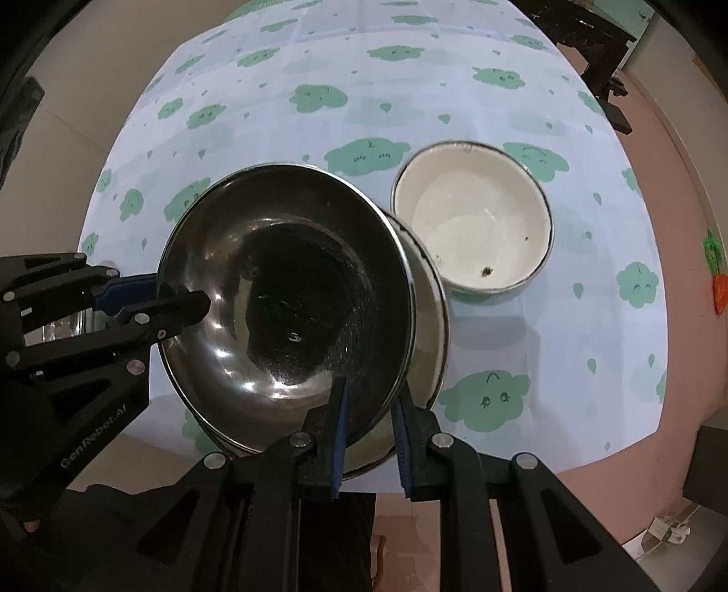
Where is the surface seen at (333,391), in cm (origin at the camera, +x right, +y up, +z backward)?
(-1.3, -3.1, -10.7)

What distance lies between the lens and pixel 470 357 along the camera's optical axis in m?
0.185

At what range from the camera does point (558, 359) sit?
17.5 cm

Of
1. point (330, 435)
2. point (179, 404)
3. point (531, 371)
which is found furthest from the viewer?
point (179, 404)

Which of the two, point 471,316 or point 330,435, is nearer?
point 330,435

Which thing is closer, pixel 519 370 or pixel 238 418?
pixel 238 418

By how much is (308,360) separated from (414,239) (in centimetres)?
8.2

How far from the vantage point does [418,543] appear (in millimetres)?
869

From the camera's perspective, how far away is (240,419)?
129mm

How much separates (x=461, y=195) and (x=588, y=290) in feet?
0.436

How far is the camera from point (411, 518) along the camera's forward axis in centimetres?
89.8

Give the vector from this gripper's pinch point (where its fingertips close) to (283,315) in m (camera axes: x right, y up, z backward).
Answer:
(-0.046, 0.036, -0.016)

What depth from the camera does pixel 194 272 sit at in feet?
0.434

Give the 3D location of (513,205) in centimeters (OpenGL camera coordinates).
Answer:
(11.0, 8.1, -17.8)

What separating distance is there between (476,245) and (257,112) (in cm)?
26.9

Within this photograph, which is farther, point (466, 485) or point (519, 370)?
point (519, 370)

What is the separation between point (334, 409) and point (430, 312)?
6.4cm

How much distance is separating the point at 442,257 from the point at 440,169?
0.065 metres

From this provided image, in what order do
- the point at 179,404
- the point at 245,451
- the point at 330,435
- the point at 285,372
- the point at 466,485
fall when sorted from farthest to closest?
the point at 179,404, the point at 285,372, the point at 245,451, the point at 330,435, the point at 466,485

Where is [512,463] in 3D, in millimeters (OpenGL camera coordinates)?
(42, -43, -64)

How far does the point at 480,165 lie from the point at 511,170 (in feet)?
0.075

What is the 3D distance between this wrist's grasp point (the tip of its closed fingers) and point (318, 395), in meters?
0.027

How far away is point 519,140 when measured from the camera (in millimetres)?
197

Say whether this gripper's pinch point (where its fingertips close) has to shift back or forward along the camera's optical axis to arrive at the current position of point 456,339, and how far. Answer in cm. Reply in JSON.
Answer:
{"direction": "forward", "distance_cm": 5.8}

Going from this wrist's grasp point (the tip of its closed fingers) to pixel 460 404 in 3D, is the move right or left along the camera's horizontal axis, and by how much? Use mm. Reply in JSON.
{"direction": "right", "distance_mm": 65}

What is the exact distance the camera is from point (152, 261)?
0.753 ft

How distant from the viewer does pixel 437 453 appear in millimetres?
71
